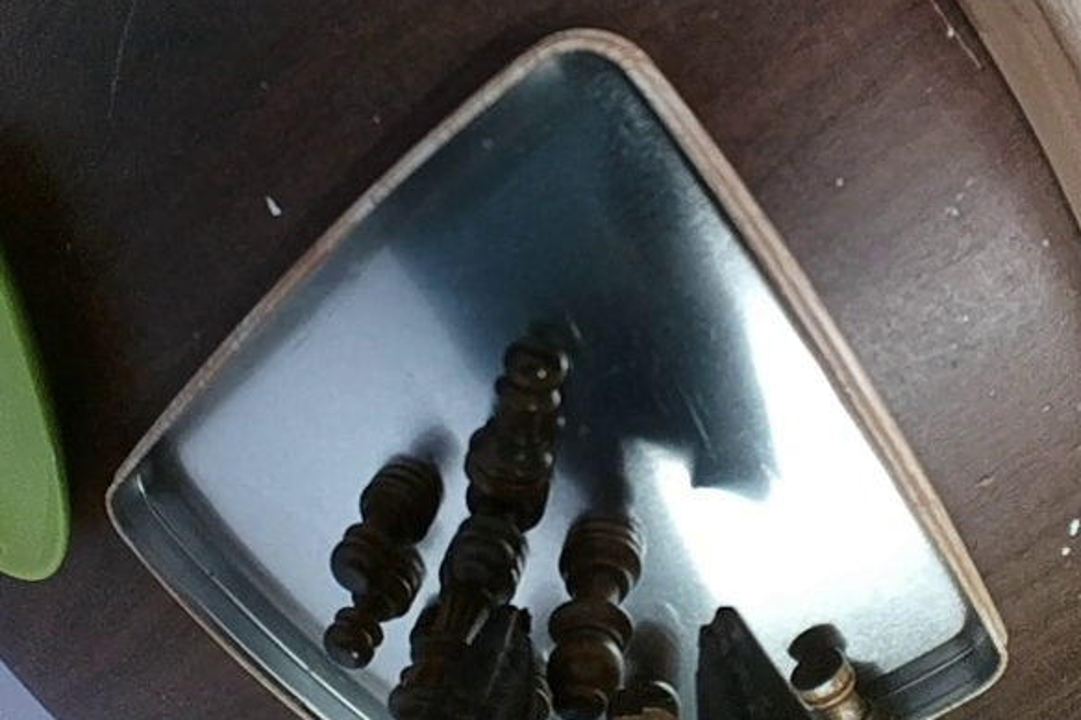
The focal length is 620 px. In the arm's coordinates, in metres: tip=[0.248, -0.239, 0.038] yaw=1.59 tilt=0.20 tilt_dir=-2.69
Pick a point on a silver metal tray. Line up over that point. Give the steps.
Silver metal tray: at (574, 200)
Spot straight below the gripper: (615, 635)
Offset right in the picture: about -0.010 m
Offset up in the picture: about 0.067 m
Picture right, in the arm's axes = (cos(yaw), sin(yaw)) = (cos(1.59), sin(1.59)) = (-0.019, 1.000)
Picture up, in the arm's axes = (-sin(yaw), cos(yaw)) = (-1.000, -0.019)
Move = offset right * picture right + offset up * picture up = -0.010 * (-0.019, 1.000) + 0.067 * (-1.000, -0.019) = (-0.067, -0.011) m
New position = tip + move = (0.248, -0.239) + (-0.067, -0.011) = (0.181, -0.250) m
Distance to move = sqrt((-0.067)^2 + (-0.011)^2) = 0.068 m
Lined up before the move (within 0.02 m)? 0.068 >= 0.02, so no
